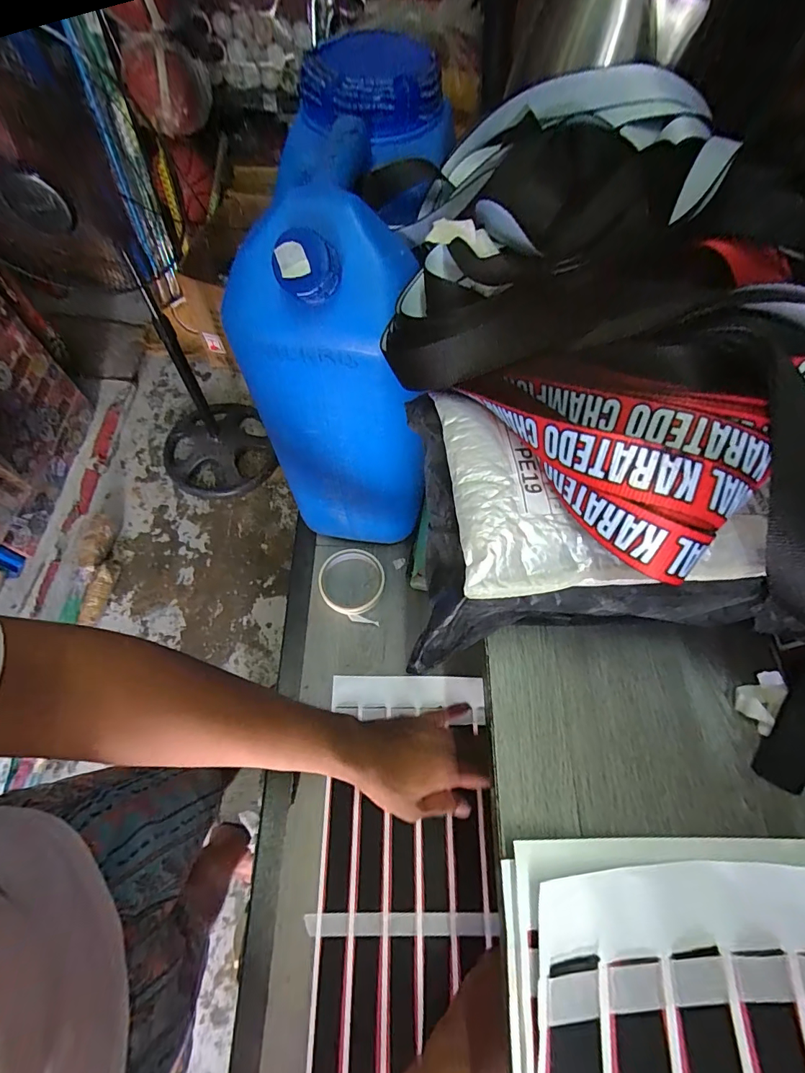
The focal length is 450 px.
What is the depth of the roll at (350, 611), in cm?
61.2
